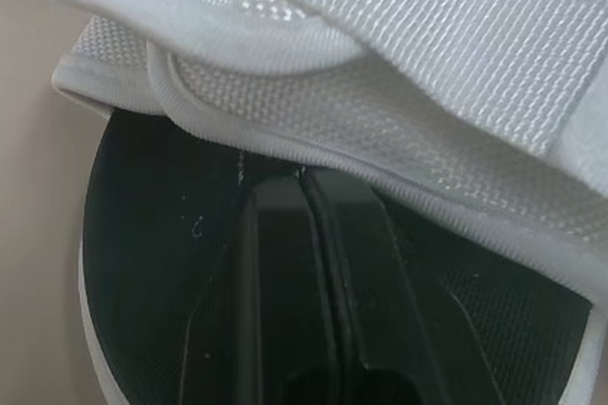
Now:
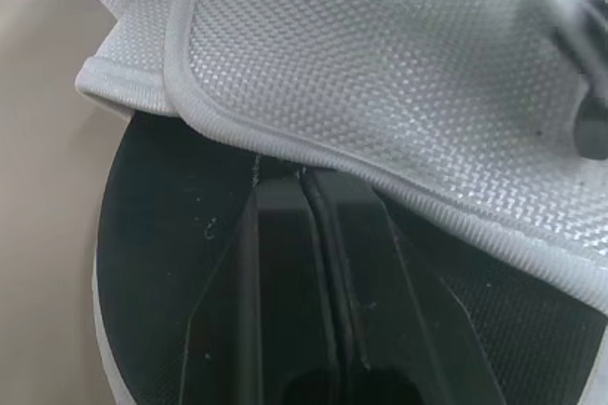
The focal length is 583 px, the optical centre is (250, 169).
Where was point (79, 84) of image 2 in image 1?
[55, 81]
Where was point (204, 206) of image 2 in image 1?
[187, 202]
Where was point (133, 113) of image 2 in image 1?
[113, 110]
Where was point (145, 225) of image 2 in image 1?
[127, 224]
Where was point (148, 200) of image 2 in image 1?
[129, 198]
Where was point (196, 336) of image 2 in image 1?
on the gripper
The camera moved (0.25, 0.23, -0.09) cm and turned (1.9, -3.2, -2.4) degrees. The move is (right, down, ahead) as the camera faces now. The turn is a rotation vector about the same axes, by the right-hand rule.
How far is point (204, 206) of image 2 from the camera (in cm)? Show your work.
In image 1: (187, 202)
Lens distortion: small
Without the rotation = (187, 202) rotated by (-1.9, 3.2, 2.4) degrees = (218, 219)
Shift in x = 218 - 204 = 14 px
Pixels from centre = 218 - 250 = -32 px
Depth = (focal length × move right - pixels from centre × move ahead) / shift = (583 × 0.25 - (-32) × (-0.09)) / 14 = (145.75 - 2.88) / 14 = 142.87 / 14 = 10.2 cm
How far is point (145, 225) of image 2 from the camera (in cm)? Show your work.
In image 1: (127, 224)
Lens distortion: small
Without the rotation = (127, 224) rotated by (-1.9, 3.2, 2.4) degrees = (158, 238)
Shift in x = 158 - 145 = 13 px
Pixels from centre = 158 - 250 = -92 px
Depth = (focal length × move right - pixels from centre × move ahead) / shift = (583 × 0.25 - (-92) × (-0.09)) / 13 = (145.75 - 8.28) / 13 = 137.47 / 13 = 10.6 cm
